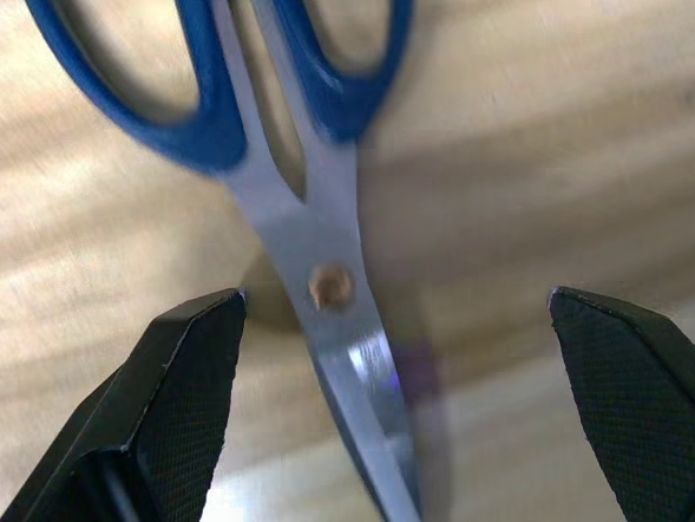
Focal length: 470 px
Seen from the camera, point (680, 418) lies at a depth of 6.3 cm.
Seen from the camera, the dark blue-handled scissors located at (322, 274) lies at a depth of 10.2 cm.
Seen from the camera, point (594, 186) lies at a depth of 11.5 cm.
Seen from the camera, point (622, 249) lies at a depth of 11.7 cm.
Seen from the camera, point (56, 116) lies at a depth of 9.6 cm.
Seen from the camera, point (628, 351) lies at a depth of 7.5 cm.
